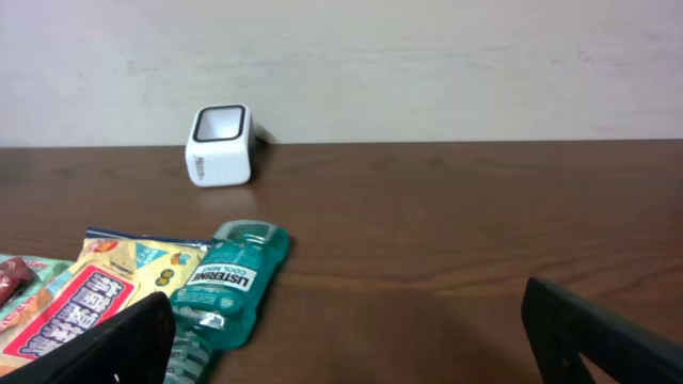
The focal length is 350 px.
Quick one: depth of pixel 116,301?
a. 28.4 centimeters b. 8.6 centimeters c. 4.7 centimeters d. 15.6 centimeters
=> a.
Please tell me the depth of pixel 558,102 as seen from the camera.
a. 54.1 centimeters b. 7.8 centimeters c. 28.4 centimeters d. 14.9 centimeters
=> a.
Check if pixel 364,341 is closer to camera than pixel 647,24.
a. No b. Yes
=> b.
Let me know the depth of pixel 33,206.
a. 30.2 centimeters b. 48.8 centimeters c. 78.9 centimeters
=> b.
